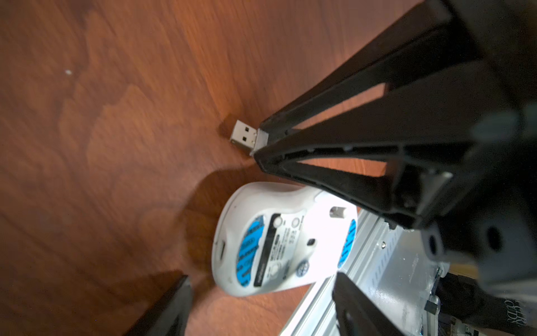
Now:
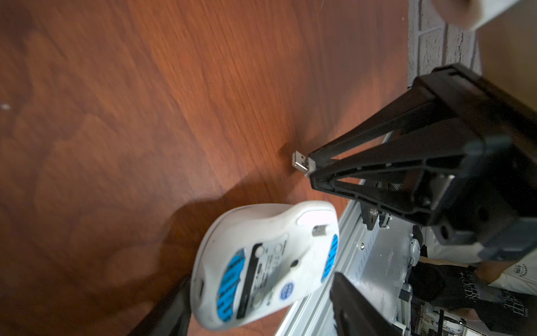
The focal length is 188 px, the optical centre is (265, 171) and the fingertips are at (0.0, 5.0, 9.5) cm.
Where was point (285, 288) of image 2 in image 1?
[301, 265]
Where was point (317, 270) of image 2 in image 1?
[334, 253]
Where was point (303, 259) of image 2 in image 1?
[320, 239]
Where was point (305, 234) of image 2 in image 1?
[323, 213]
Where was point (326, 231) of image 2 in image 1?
[344, 214]
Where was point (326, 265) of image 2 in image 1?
[343, 250]
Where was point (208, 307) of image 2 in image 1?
[228, 267]
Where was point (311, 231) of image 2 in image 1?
[329, 212]
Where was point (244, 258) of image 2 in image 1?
[263, 225]
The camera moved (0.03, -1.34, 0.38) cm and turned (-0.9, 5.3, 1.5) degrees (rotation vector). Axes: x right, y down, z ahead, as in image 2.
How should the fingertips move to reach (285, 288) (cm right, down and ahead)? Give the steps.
In image 1: (301, 265)
Lens distortion: small
Corrected for the turn = (301, 265) rotated by (0.9, -5.3, -1.5) degrees = (285, 259)
Disparity in y = 259 - 288 = -29 px
Pixels from centre = 259 - 171 = 88 px
Depth = (focal length · move down - pixels from centre · move ahead) / disparity = (188 · (-1.34) - 88 · 0.38) / (-29) = (-251.92 - 33.44) / (-29) = -285.36 / (-29) = 9.8 cm
Right of the camera ≈ 1.1 cm
Down from the camera ≈ 5.7 cm
Offset = (right, down, depth) - fingertips = (1.1, 5.7, 9.8) - (0.0, 5.0, 9.5) = (1.1, 0.7, 0.3) cm
Would closing now pinch that exact spot? yes
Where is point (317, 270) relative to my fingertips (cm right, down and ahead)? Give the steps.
In image 1: (334, 253)
Lens distortion: small
Corrected for the turn = (334, 253) rotated by (0.9, -5.3, -1.5) degrees = (316, 246)
Disparity in y = 246 - 270 = -24 px
Pixels from centre = 246 - 171 = 75 px
Depth = (focal length · move down - pixels from centre · move ahead) / disparity = (188 · (-1.34) - 75 · 0.38) / (-24) = (-251.92 - 28.5) / (-24) = -280.42 / (-24) = 11.7 cm
Right of the camera ≈ 3.3 cm
Down from the camera ≈ 5.7 cm
Offset = (right, down, depth) - fingertips = (3.3, 5.7, 11.7) - (0.0, 5.0, 9.5) = (3.3, 0.7, 2.2) cm
Would closing now pinch that exact spot? no
